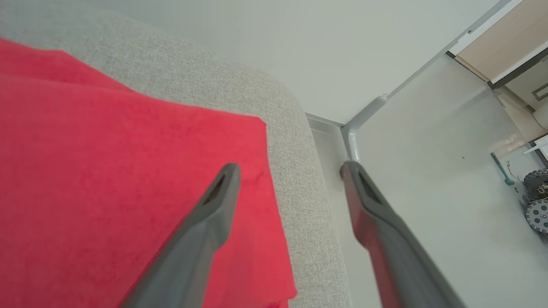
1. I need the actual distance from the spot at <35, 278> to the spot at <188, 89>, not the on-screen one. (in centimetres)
18.8
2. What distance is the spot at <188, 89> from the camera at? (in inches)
9.8
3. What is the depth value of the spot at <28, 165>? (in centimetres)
11.4
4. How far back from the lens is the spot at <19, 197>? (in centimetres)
10.6
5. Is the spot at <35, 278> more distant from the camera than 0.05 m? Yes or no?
Yes.
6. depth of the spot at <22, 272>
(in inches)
3.7
